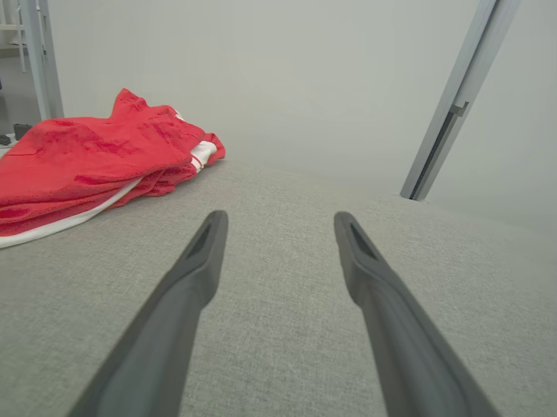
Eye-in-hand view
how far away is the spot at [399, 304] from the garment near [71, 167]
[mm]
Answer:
335mm
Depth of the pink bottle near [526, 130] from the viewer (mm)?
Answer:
pink bottle not visible
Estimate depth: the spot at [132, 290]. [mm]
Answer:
224mm
